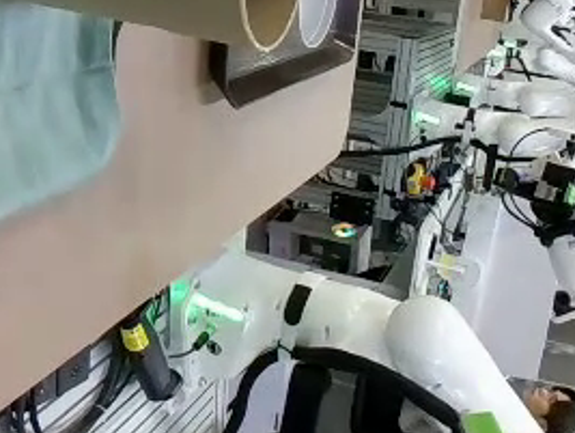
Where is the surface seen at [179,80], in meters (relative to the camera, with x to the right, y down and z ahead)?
(-0.092, -0.115, 0.653)

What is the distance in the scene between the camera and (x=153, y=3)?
1.181 feet

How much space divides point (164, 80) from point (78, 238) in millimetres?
153

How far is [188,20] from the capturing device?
362 mm

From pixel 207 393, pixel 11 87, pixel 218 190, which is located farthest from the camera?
pixel 207 393

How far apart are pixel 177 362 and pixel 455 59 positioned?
156.4 cm

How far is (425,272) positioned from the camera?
268.0 cm

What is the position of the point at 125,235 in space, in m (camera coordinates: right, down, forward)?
(-0.130, 0.016, 0.622)

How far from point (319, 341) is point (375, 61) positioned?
6.495 feet

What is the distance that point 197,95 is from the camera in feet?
2.250

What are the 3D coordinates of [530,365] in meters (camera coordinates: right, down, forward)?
(0.826, 0.512, 2.551)

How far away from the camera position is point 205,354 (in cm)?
110.9

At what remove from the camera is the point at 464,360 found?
0.942 metres

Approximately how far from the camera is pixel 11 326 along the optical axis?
504 mm

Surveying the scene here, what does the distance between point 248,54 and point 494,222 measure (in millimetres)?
2054

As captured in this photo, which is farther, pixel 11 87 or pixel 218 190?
pixel 218 190

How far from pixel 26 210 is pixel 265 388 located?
94.5 cm

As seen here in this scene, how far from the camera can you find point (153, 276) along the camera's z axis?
0.685 metres

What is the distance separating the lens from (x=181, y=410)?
1.169m

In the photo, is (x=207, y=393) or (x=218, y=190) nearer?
(x=218, y=190)

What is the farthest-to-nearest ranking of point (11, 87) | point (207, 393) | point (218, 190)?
point (207, 393) > point (218, 190) > point (11, 87)

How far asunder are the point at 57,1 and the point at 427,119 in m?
2.194
